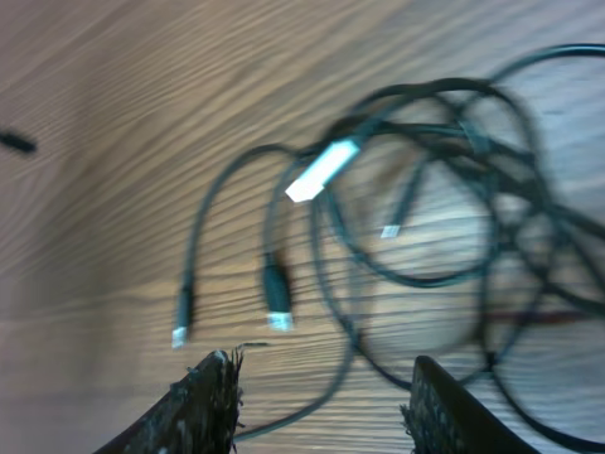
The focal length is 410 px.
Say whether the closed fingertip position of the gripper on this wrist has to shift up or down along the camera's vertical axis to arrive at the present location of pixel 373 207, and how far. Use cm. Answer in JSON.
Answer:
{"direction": "up", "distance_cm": 4.5}

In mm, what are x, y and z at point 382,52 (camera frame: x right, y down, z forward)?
(43, -94, 216)

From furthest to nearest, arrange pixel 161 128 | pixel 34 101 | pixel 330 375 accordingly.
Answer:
1. pixel 34 101
2. pixel 161 128
3. pixel 330 375

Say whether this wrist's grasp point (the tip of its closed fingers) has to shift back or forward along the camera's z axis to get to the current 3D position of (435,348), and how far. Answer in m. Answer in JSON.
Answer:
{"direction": "forward", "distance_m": 0.110}

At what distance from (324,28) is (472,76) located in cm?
9.0

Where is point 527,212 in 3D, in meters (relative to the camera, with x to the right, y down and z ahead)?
(0.105, -0.007, 0.183)

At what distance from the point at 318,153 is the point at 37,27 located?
1.025ft

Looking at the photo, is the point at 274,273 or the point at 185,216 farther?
the point at 185,216

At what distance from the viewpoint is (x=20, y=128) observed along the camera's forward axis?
1.282 feet

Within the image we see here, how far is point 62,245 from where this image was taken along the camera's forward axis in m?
0.360

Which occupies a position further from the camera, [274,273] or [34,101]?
[34,101]

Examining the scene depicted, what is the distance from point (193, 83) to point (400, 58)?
0.146 metres

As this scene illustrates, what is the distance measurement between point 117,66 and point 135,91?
3.0cm

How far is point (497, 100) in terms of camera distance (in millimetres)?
188

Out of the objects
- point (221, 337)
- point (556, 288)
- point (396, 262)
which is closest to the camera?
point (556, 288)

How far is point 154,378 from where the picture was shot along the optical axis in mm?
308

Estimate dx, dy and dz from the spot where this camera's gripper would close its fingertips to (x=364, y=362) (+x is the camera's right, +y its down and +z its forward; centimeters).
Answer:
(2.9, 4.1, 13.0)

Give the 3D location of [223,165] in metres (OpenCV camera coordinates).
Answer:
(-0.051, -0.040, 0.272)

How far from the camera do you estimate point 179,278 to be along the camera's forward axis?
29.3 centimetres

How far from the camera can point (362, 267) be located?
0.736 feet

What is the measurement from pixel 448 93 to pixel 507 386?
0.145m

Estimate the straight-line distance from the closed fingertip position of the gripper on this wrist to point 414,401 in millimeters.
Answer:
20

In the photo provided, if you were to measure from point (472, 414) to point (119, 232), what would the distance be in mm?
311

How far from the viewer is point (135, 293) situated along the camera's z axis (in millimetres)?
316

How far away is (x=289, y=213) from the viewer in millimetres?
247

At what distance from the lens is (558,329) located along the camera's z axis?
0.580 feet

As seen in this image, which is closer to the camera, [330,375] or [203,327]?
[330,375]
